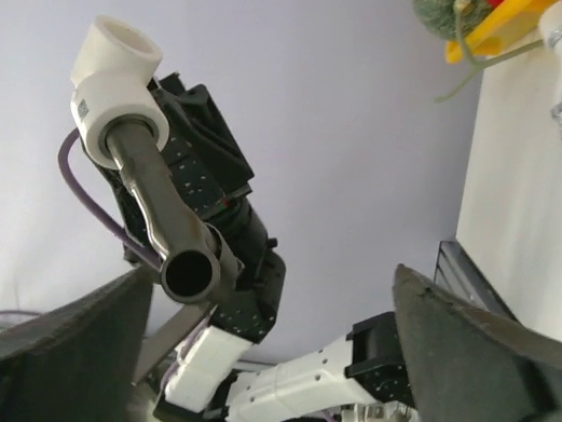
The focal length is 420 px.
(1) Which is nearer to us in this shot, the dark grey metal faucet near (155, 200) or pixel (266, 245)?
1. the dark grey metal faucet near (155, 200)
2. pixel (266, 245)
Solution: 1. the dark grey metal faucet near (155, 200)
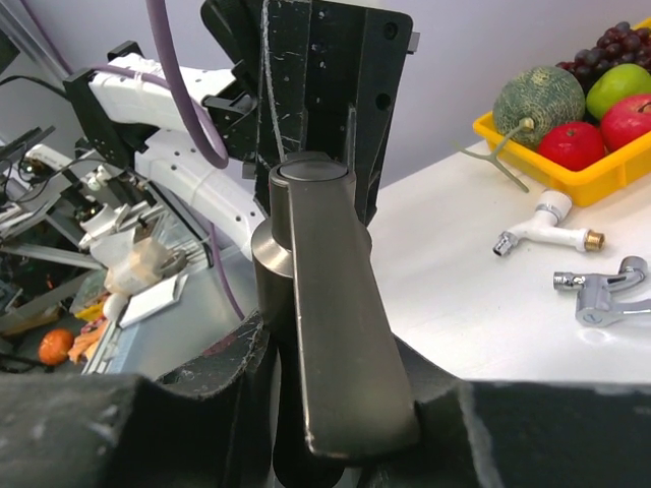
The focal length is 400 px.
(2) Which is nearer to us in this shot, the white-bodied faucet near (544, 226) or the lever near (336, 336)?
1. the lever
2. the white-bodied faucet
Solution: 1. the lever
